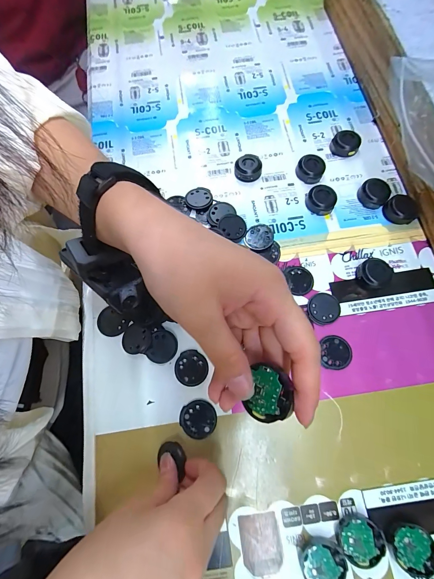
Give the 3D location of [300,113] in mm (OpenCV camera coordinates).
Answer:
(102, -214, 339)

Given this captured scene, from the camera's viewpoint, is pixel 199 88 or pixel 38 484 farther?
pixel 199 88

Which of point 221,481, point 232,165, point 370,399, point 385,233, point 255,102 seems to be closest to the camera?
point 221,481

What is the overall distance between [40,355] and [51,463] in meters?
0.10

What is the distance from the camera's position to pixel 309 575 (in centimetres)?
19.4

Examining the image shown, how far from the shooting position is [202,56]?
0.38m

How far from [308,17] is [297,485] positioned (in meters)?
0.58

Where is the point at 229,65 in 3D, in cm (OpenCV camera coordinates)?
(1.6, -29.7, 36.9)

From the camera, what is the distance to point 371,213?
293 mm

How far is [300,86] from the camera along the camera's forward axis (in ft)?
1.16

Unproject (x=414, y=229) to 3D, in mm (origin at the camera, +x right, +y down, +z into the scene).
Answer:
(200, -61, 283)

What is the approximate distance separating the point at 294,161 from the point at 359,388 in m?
0.25

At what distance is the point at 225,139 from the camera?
32.9 cm

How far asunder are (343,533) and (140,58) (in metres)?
0.56

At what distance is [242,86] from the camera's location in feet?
1.17

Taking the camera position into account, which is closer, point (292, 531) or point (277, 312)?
point (277, 312)

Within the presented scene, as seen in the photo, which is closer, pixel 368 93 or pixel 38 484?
pixel 38 484

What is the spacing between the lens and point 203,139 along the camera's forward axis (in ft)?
1.08

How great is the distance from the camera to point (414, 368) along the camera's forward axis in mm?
243

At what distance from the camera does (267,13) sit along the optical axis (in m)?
0.40

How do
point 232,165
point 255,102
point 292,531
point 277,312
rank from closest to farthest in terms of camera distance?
point 277,312 → point 292,531 → point 232,165 → point 255,102

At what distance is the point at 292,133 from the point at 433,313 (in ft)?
0.81

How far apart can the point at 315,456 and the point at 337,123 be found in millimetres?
356
